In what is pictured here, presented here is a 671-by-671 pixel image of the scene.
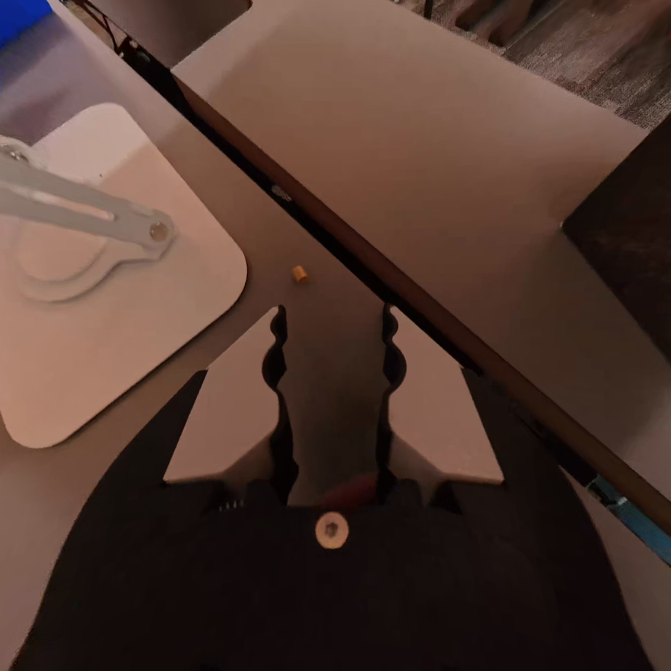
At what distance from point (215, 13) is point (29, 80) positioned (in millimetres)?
180

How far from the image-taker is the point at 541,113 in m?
0.17

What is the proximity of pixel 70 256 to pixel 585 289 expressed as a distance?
301 millimetres

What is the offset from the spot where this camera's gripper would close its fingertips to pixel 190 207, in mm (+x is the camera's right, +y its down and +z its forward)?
(-97, -71, 35)

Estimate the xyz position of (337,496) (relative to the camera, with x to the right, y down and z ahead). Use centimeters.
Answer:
(0.1, 7.7, 13.4)

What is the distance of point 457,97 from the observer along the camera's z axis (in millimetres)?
186

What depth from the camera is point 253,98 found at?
0.21m

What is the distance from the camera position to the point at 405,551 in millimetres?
47

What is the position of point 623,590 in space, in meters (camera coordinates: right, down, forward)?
(0.114, 0.101, 0.111)

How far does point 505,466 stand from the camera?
6.4cm

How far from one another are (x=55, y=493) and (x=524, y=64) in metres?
1.78

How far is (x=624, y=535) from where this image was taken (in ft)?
0.38

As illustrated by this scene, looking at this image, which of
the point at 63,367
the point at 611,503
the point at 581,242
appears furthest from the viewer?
the point at 63,367

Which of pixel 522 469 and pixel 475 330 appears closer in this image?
pixel 522 469

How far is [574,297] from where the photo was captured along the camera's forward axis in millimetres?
143

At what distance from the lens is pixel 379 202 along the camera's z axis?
0.17 metres

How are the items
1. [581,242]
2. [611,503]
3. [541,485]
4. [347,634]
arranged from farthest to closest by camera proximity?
1. [581,242]
2. [611,503]
3. [541,485]
4. [347,634]

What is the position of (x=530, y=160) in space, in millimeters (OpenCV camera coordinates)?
(116, -104, 167)

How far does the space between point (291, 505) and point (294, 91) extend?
27.2 centimetres

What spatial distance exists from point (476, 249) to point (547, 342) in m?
0.06

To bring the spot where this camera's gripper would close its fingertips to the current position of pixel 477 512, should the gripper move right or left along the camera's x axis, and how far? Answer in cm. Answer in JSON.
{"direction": "right", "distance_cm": 2.8}

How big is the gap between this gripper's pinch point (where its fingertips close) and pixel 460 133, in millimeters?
141

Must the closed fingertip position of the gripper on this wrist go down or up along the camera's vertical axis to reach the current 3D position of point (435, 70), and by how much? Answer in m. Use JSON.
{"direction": "up", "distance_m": 0.169}

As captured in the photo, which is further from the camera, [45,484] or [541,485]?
[45,484]

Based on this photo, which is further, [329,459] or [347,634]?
[329,459]

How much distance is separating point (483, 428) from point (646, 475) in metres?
0.11

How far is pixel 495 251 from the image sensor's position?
0.510 feet
